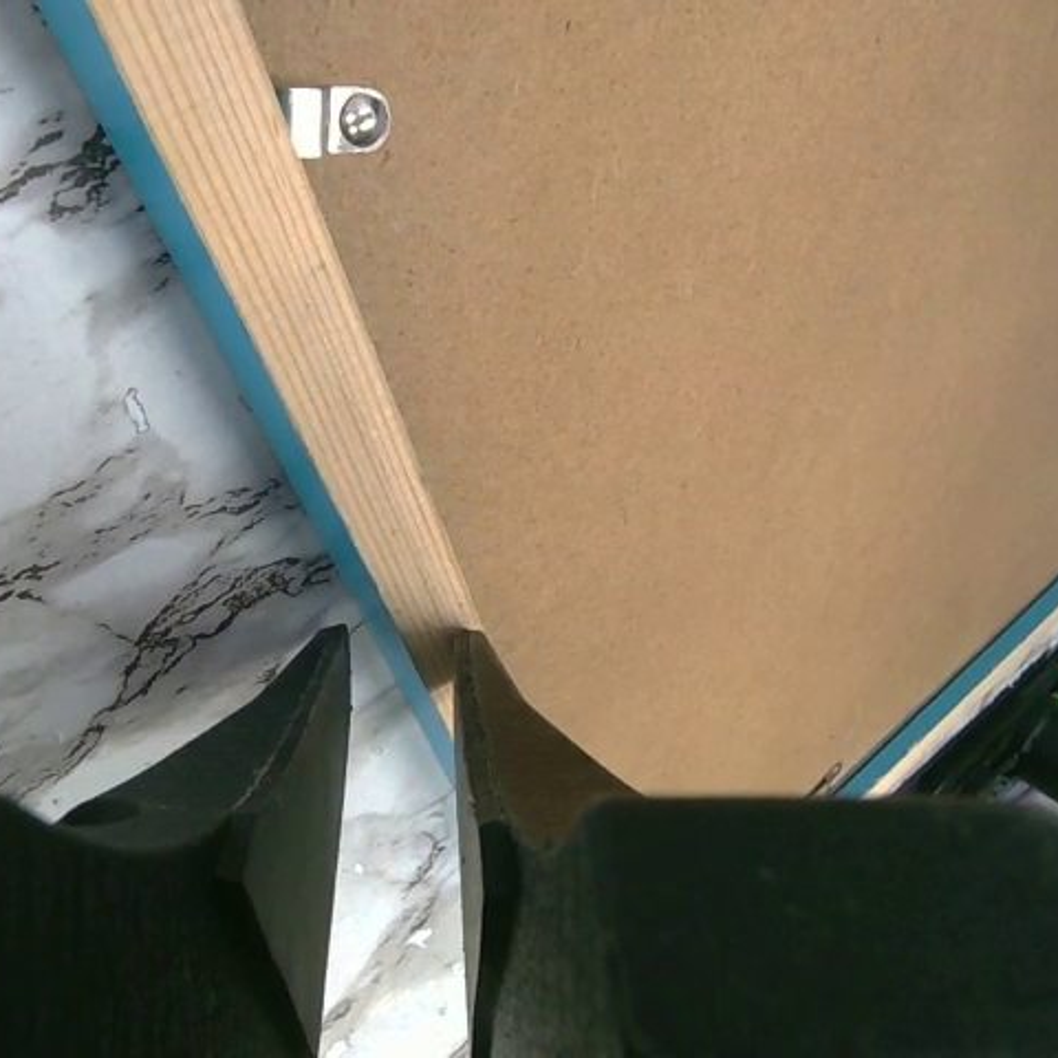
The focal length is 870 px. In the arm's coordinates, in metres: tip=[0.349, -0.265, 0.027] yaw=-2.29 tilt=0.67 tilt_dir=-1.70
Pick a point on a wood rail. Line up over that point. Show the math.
Wood rail: at (276, 287)
Going straight down, the gripper lands at: (398, 648)
Error right in the picture ≈ -0.017 m
Error up in the picture ≈ 0.065 m
Picture right, in the arm's axes = (cos(yaw), sin(yaw)) = (cos(-2.29), sin(-2.29)) = (-0.659, -0.752)
Picture up, in the arm's axes = (-sin(yaw), cos(yaw)) = (0.752, -0.659)
Move = error right × picture right + error up × picture up = -0.017 × (-0.659, -0.752) + 0.065 × (0.752, -0.659) = (0.060, -0.030) m
Target = tip + move = (0.349, -0.265) + (0.060, -0.030) = (0.409, -0.295) m
Distance to move = √(0.060² + (-0.030)²) = 0.067 m
Lined up before moving (within 0.02 m)? 0.067 ≥ 0.02, so no
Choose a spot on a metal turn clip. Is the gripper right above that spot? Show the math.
Metal turn clip: at (338, 120)
Going straight down, the gripper lands at: (398, 648)
Error right in the picture ≈ -0.004 m
Error up in the picture ≈ 0.082 m
Picture right, in the arm's axes = (cos(yaw), sin(yaw)) = (cos(-2.29), sin(-2.29)) = (-0.659, -0.752)
Picture up, in the arm's axes = (-sin(yaw), cos(yaw)) = (0.752, -0.659)
Move = error right × picture right + error up × picture up = -0.004 × (-0.659, -0.752) + 0.082 × (0.752, -0.659) = (0.064, -0.051) m
Target = tip + move = (0.349, -0.265) + (0.064, -0.051) = (0.413, -0.316) m
Distance to move = √(0.064² + (-0.051)²) = 0.082 m
Lined up (within 0.02 m)? 0.082 ≥ 0.02, so no
